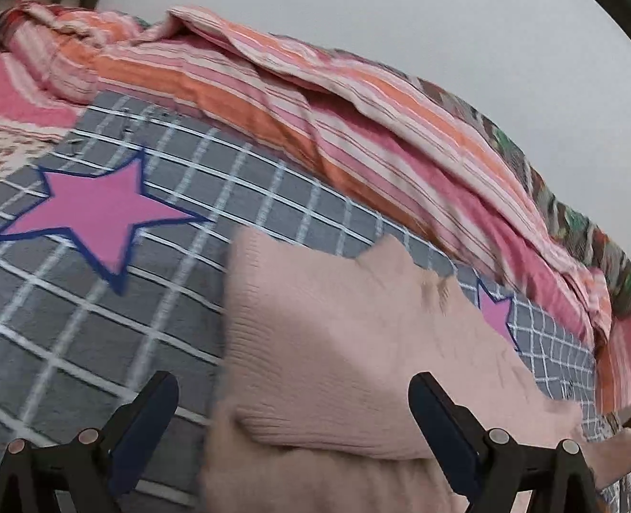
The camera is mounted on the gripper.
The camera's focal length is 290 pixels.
distance camera to the spot at pixel column 526, row 270 (centimeters):
37.8
which farther the spot at pixel column 170, row 167 or the spot at pixel column 444, row 504:
spot at pixel column 170, row 167
extra camera distance the spot at pixel column 461, row 75 compared to the spot at pixel column 107, row 271 (centimeters):
32.5
the spot at pixel column 248, row 312 distance from viewpoint (centimeters):
15.6
sensor-to-spot at pixel column 315, row 80 distance (centimeters):
29.7
3D dist the spot at pixel column 315, row 80 to the spot at pixel column 107, row 271 (centimeters):
29.0
point-to-point distance the spot at pixel column 170, row 167–the spot at pixel column 461, row 75 (centimeters):
57.2
line length the spot at pixel column 248, row 312 to the spot at pixel column 444, row 504 (centimeters):
16.0
